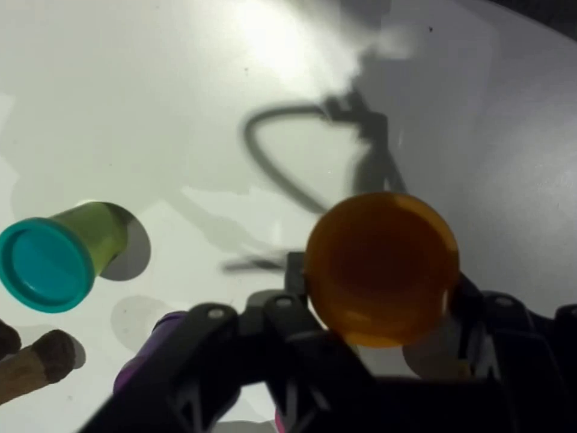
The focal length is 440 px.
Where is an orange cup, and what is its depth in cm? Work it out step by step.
Location: (381, 240)
Endpoints: (320, 217), (440, 319)
Size in pixels = sqrt((440 - 320)^2 + (319 - 217)^2) = 157 px
Physical size: about 5.1 cm
Distance = focal length * physical size / size in pixels = 440 * 5.1 / 157 = 14.3 cm
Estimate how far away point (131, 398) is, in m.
0.088
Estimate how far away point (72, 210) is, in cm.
24.7
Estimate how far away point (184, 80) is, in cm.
23.5
